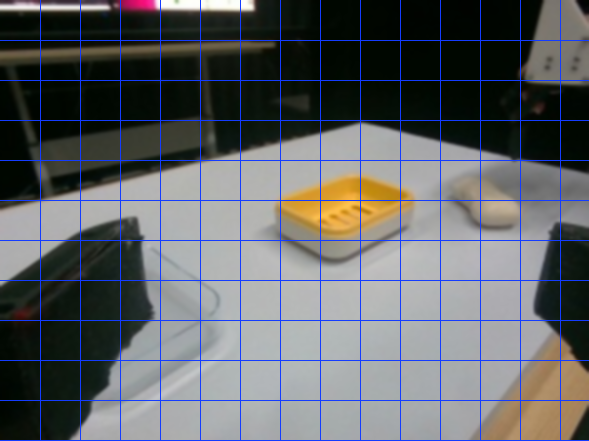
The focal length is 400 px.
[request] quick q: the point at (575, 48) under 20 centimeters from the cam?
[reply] no
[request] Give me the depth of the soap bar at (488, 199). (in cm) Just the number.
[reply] 41.3
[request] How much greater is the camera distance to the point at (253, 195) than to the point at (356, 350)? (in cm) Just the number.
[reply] 23.7
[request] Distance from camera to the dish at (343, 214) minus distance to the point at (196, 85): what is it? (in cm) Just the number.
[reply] -150.4
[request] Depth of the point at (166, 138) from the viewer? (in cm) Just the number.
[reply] 182.8
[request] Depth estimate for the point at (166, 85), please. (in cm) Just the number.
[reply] 186.5
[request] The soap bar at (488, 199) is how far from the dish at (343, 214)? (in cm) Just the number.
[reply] 15.3
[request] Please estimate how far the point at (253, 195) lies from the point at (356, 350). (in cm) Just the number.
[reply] 28.0
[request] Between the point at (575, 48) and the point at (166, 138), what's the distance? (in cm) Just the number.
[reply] 172.1
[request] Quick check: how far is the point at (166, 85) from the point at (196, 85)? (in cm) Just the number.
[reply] 14.0
